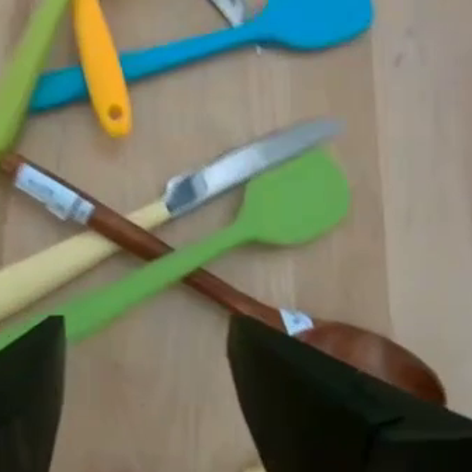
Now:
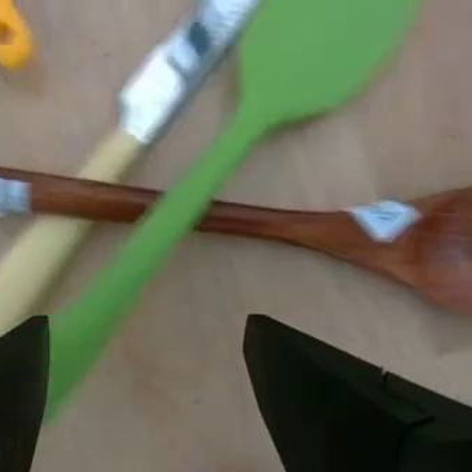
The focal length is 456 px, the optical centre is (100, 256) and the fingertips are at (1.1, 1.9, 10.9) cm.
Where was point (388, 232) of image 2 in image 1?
[294, 329]
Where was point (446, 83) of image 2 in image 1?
[350, 260]
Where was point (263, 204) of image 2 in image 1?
[230, 283]
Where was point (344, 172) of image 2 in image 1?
[281, 285]
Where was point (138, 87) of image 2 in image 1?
[181, 182]
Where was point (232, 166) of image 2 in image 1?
[218, 253]
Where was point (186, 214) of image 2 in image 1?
[182, 269]
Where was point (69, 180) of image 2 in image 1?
[119, 217]
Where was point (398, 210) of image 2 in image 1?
[304, 319]
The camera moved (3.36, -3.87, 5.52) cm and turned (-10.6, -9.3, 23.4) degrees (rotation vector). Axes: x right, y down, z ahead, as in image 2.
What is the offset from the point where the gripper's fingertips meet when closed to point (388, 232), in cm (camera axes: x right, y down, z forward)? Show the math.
Same point in image 1: (294, 329)
Lens distortion: small
Corrected for the turn = (294, 329) rotated by (10.6, 9.3, -23.4) degrees = (385, 142)
Parallax in y = 142 - 232 = -90 px
Pixels from centre = 142 - 256 = -114 px
Depth = (focal length * move down - pixels from centre * move ahead) / parallax = (456 * (-3.87) - (-114) * 5.52) / (-90) = (-1764.72 - (-629.28)) / (-90) = -1135.44 / (-90) = 12.6 cm
Right of the camera = (x - centre x) * depth / focal length = (388 - 100) * 12.6 / 456 = 8.0 cm
Down from the camera = (y - centre y) * depth / focal length = (232 - 256) * 12.6 / 456 = -0.7 cm
From the fingertips = (right, down, depth) - fingertips = (8.0, -0.7, 12.6) - (1.1, 1.9, 10.9) = (6.9, -2.6, 1.7) cm
Between the fingers? no
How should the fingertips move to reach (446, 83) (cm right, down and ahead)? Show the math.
Same point in image 1: (350, 260)
Lens distortion: small
Corrected for the turn = (350, 260) rotated by (10.6, 9.3, -23.4) degrees = (426, 40)
Parallax in y = 40 - 83 = -43 px
Pixels from centre = 40 - 256 = -216 px
Depth = (focal length * move down - pixels from centre * move ahead) / parallax = (456 * (-3.87) - (-216) * 5.52) / (-43) = (-1764.72 - (-1192.32)) / (-43) = -572.4 / (-43) = 13.3 cm
Right of the camera = (x - centre x) * depth / focal length = (446 - 100) * 13.3 / 456 = 10.1 cm
Down from the camera = (y - centre y) * depth / focal length = (83 - 256) * 13.3 / 456 = -5.0 cm
From the fingertips = (right, down, depth) - fingertips = (10.1, -5.0, 13.3) - (1.1, 1.9, 10.9) = (9.0, -6.9, 2.4) cm
Between the fingers? no
